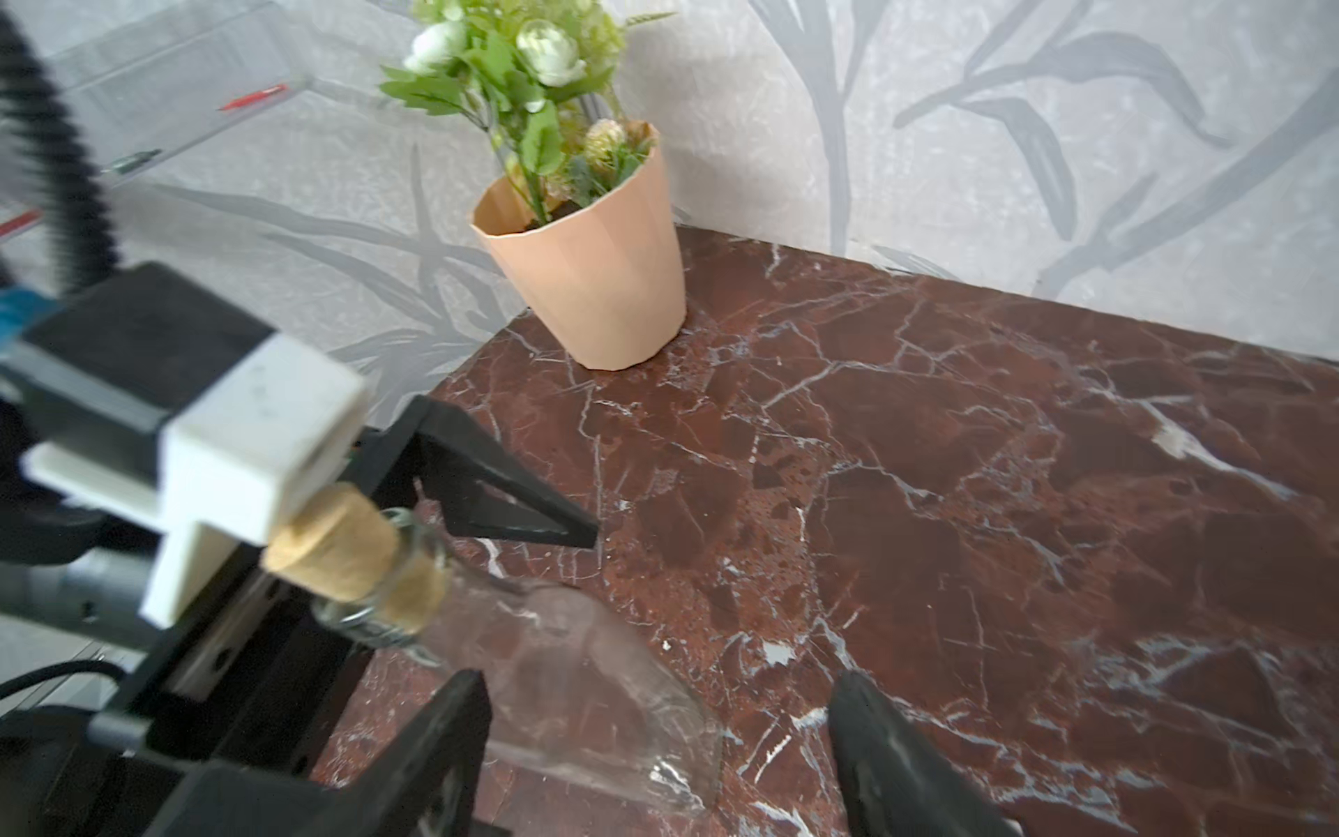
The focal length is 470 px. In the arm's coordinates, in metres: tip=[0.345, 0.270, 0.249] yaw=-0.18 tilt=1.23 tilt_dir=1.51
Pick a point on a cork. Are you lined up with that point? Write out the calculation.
Cork: pixel (337, 547)
Going straight down, the gripper lands at: (794, 818)
Error right in the image ~ -0.066 m
Error up in the image ~ 0.024 m
Image right, in the arm's axes = (cos(yaw), sin(yaw)) = (cos(-0.18), sin(-0.18)) = (0.984, -0.179)
Image up, in the arm's axes = (-sin(yaw), cos(yaw)) = (0.179, 0.984)
Move = error right * image right + error up * image up = -0.066 * (0.984, -0.179) + 0.024 * (0.179, 0.984) = (-0.061, 0.035) m
Goal = tip + move = (0.345, 0.270) + (-0.061, 0.035) = (0.284, 0.305) m
Length of the move = sqrt((-0.061)**2 + 0.035**2) = 0.070 m
Lined up (within 0.02 m)? 0.070 >= 0.02, so no
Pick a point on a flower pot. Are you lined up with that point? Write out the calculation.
Flower pot: pixel (593, 268)
Going straight down, the gripper lands at: (794, 818)
Error right in the image ~ -0.097 m
Error up in the image ~ 0.359 m
Image right, in the arm's axes = (cos(yaw), sin(yaw)) = (cos(-0.18), sin(-0.18)) = (0.984, -0.179)
Image up, in the arm's axes = (-sin(yaw), cos(yaw)) = (0.179, 0.984)
Move = error right * image right + error up * image up = -0.097 * (0.984, -0.179) + 0.359 * (0.179, 0.984) = (-0.031, 0.371) m
Goal = tip + move = (0.345, 0.270) + (-0.031, 0.371) = (0.314, 0.641) m
Length of the move = sqrt((-0.031)**2 + 0.371**2) = 0.372 m
Lined up (within 0.02 m)? 0.372 >= 0.02, so no
